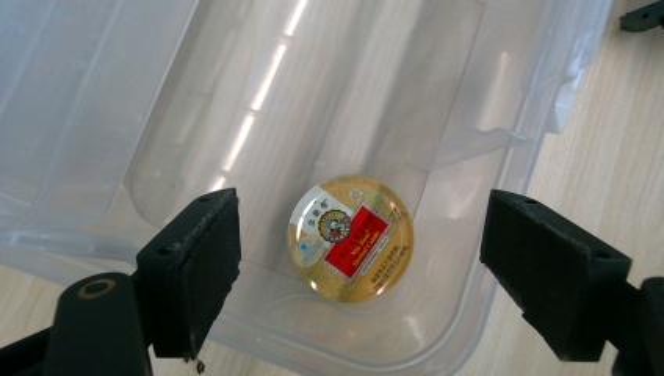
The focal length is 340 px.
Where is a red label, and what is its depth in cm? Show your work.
Position in the image: (351, 237)
Edges: (338, 268), (374, 215)
Span in the image = sqrt((374 - 338)^2 + (268 - 215)^2) = 64 px
Real span: about 3.5 cm
Distance = focal length * real span / span in the image = 340 * 3.5 / 64 = 18.6 cm
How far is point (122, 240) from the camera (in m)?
0.209
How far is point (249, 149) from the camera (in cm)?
21.6
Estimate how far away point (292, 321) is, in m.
0.208
